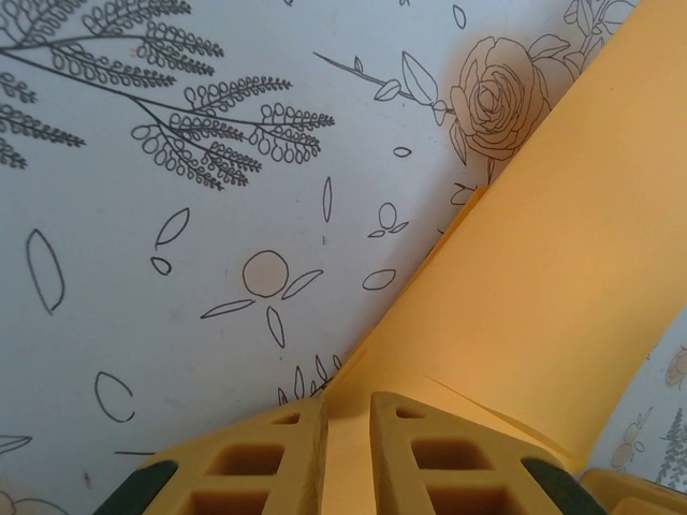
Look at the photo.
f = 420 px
In the left-right direction, how far is the orange paper sheet at (530, 319) from the fingers (millimeters)?
50 millimetres to the right or so.

How big a vertical shift, in the gripper's own frame, aims the gripper at the orange paper sheet at (530, 319) (millimeters)?
Shift 8 millimetres up to line up.

Does the TCP fall short of the orange paper sheet at (530, 319) after 10 millimetres along its heading? True or false?
true

